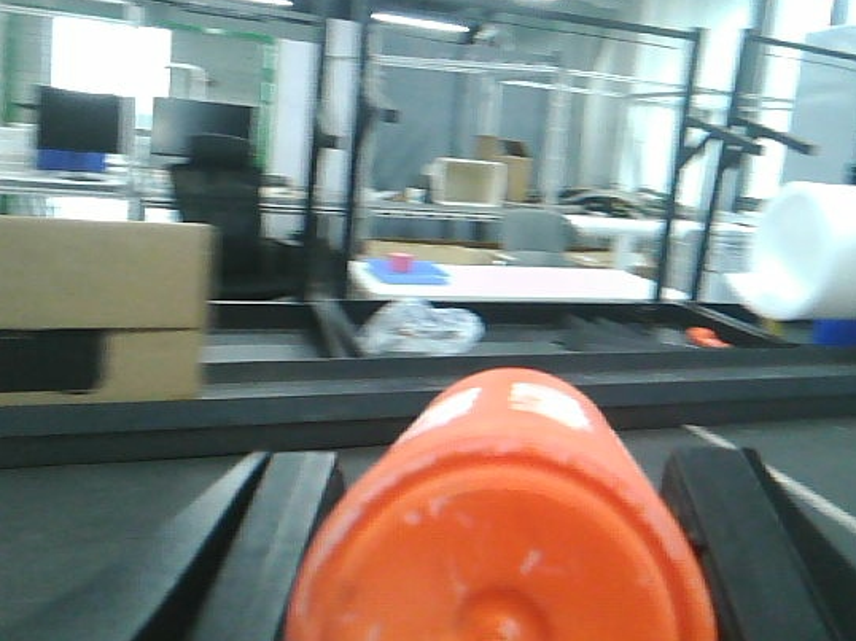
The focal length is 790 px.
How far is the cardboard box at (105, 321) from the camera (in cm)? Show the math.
Actual span ≈ 20.3 cm
Opposite edges: (105, 223), (105, 401)
Span in pixels = 401 − 223 = 178 px
Depth = focal length × actual span ÷ span in pixels = 790 × 20.3 ÷ 178 = 90.1 cm
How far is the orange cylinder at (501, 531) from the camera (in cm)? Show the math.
Actual span ≈ 4.0 cm
Opposite edges: (319, 531), (681, 531)
Span in pixels = 681 − 319 = 362 px
Depth = focal length × actual span ÷ span in pixels = 790 × 4.0 ÷ 362 = 8.7 cm
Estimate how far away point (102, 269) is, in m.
0.885
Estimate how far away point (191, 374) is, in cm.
94.2
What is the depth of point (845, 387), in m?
1.341
